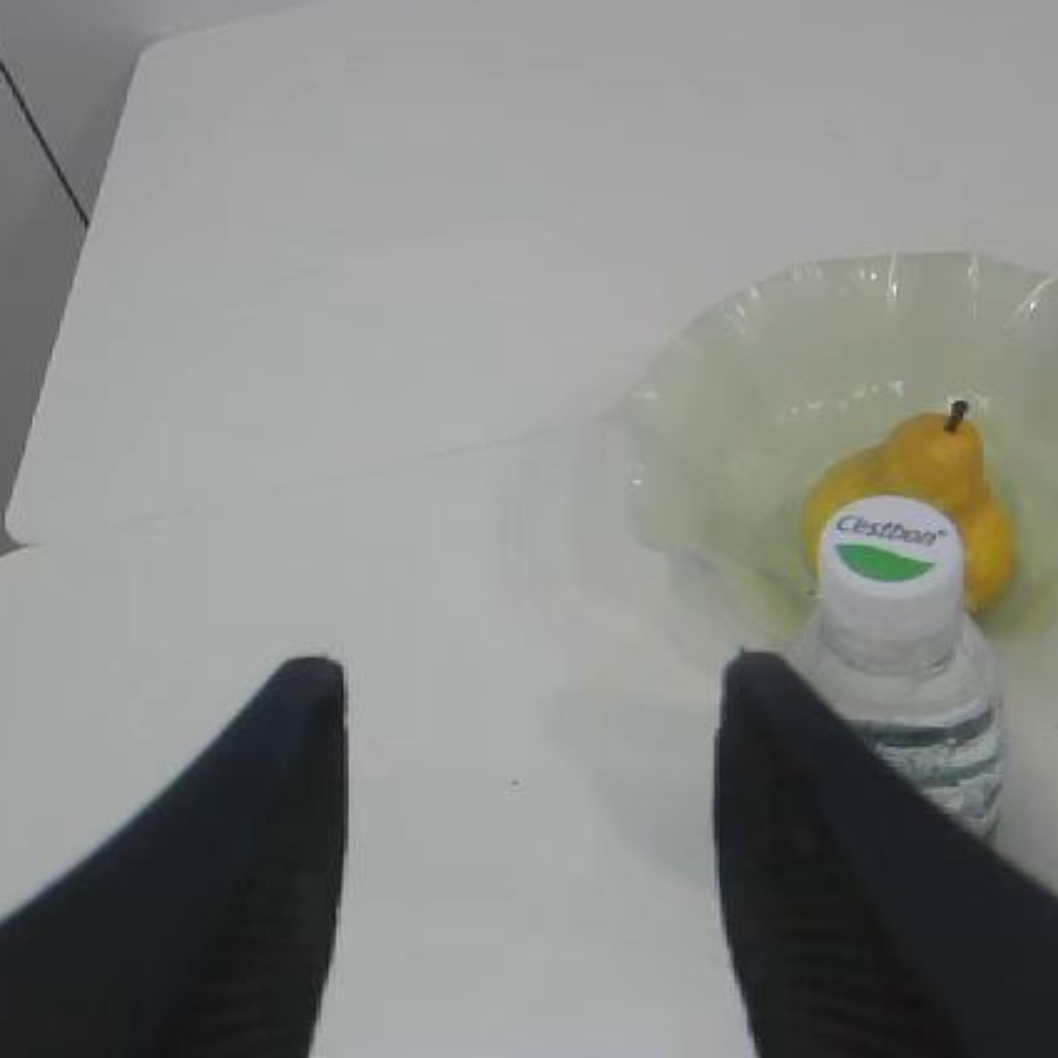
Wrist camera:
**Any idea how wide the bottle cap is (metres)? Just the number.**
0.031

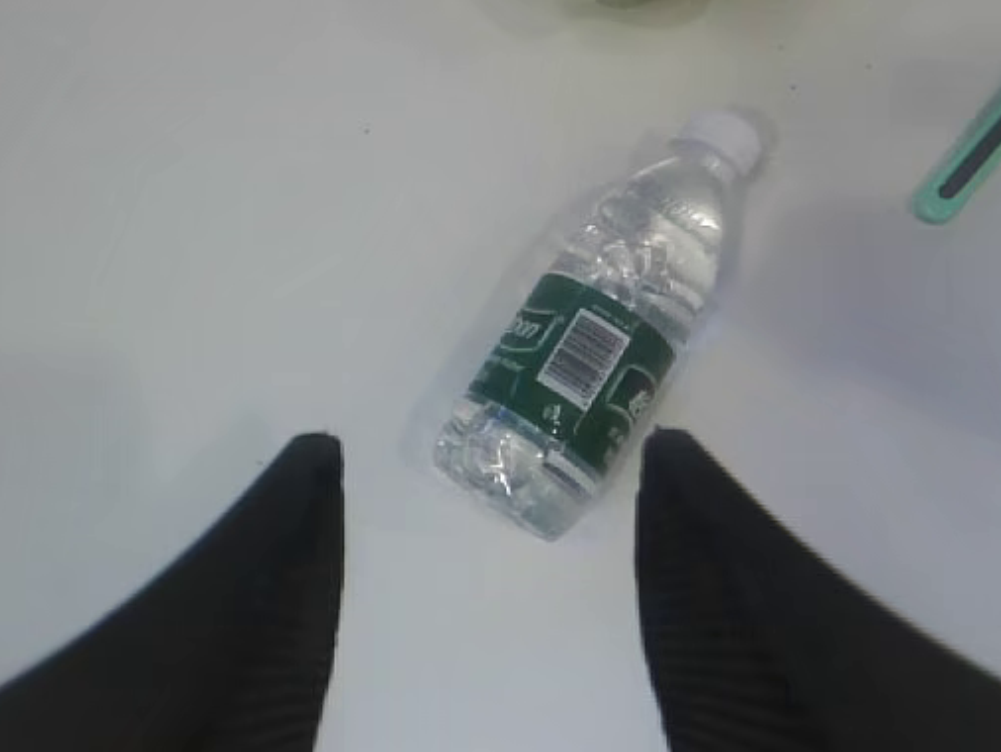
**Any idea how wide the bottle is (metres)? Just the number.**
0.058

